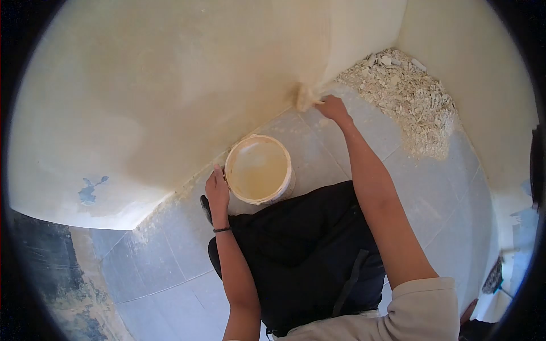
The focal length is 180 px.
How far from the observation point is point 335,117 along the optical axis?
411mm

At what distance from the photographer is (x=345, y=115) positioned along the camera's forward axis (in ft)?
1.352

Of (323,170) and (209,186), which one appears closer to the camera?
(209,186)

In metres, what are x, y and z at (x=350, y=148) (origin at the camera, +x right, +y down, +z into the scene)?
(0.172, -0.048, 0.382)

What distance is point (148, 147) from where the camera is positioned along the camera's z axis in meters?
0.554

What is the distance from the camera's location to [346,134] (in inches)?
15.35

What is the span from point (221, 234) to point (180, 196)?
427 millimetres

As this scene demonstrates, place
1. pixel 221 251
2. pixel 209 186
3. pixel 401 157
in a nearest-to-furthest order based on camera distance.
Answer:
pixel 221 251, pixel 209 186, pixel 401 157

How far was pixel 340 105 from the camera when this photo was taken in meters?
0.438

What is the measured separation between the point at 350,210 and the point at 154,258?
91.5 centimetres

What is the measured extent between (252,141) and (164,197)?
1.791 feet

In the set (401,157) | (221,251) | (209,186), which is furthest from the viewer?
(401,157)

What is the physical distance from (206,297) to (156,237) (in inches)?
14.88

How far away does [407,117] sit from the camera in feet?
1.787

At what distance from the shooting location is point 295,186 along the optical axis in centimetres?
60.8

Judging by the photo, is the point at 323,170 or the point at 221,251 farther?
the point at 323,170

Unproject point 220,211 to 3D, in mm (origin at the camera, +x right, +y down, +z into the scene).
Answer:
(-138, 103, 402)

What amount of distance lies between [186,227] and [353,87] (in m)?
0.936

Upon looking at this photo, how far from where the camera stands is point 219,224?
390mm

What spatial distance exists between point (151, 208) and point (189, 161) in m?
0.347

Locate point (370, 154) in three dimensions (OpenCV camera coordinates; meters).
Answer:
(0.203, -0.033, 0.344)

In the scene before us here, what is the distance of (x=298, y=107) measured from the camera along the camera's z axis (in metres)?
0.594
